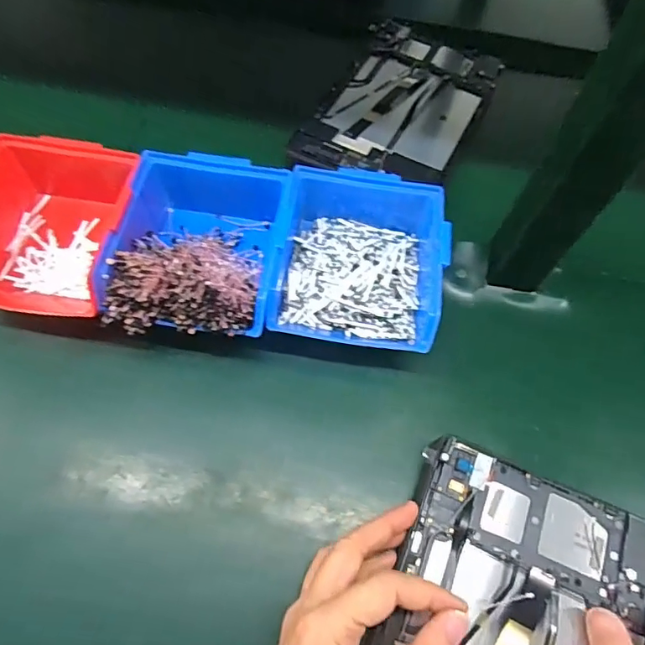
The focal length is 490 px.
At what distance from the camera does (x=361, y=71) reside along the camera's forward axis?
0.53 m

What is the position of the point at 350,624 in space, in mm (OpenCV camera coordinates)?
(14, 151, 244)

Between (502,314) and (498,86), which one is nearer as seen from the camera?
(502,314)

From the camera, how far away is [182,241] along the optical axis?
1.383 ft

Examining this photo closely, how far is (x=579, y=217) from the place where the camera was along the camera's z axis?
33.3 centimetres

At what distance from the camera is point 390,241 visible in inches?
16.82

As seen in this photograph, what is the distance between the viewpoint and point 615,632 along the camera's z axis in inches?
10.86

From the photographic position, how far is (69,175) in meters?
0.47

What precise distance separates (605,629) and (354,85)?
509 mm

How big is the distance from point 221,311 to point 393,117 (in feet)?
0.94

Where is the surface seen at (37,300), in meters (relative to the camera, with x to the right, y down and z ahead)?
(-0.230, -0.018, 0.395)

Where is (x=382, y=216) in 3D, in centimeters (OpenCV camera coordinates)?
(5.4, -9.4, 43.7)

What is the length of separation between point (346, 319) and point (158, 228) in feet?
0.60

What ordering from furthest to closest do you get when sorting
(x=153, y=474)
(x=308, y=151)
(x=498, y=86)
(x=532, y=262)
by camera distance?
(x=498, y=86) → (x=308, y=151) → (x=532, y=262) → (x=153, y=474)

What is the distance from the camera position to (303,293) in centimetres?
39.1

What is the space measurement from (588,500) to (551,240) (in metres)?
0.18

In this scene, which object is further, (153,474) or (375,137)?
(375,137)

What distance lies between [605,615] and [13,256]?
495mm

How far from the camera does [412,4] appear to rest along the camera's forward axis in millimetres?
889

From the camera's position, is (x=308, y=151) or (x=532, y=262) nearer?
(x=532, y=262)

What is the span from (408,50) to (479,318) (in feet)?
1.08

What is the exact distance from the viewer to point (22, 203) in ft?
1.38

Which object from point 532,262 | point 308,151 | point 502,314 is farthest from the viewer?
point 308,151
